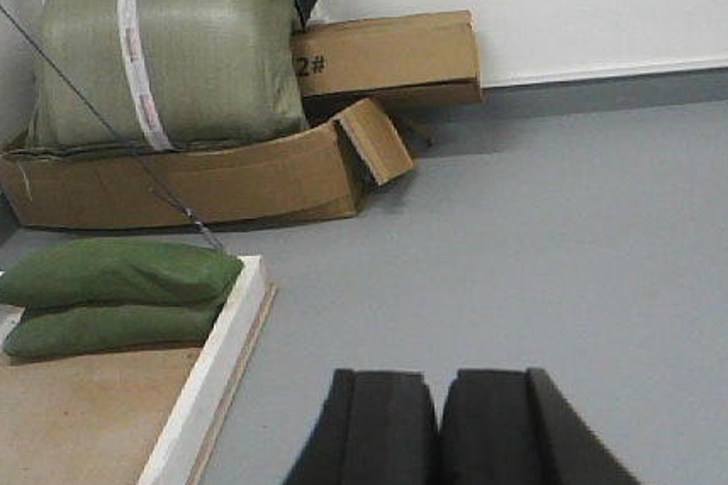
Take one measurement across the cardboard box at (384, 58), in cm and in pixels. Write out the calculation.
True span ≈ 24.4 cm
Opposite edges: (381, 19), (390, 109)
Apparent span = √((390 - 381)² + (109 - 19)²) = 90 px
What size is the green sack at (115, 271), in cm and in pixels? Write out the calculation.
True span ≈ 45.7 cm
Opposite edges: (2, 275), (239, 268)
Apparent span = √((239 - 2)² + (275 - 268)²) = 237 px
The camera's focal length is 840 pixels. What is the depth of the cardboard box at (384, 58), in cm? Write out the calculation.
Depth = focal length × true span / apparent span = 840 × 24.4 / 90 = 227.7 cm
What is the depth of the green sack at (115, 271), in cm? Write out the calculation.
Depth = focal length × true span / apparent span = 840 × 45.7 / 237 = 162.0 cm
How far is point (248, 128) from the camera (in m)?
1.931
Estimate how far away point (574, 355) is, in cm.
153.4
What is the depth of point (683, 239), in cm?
183.7
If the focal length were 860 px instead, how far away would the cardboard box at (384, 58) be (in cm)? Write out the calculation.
Depth = focal length × true span / apparent span = 860 × 24.4 / 90 = 233.2 cm
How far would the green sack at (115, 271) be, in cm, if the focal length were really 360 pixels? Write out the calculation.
Depth = focal length × true span / apparent span = 360 × 45.7 / 237 = 69.4 cm
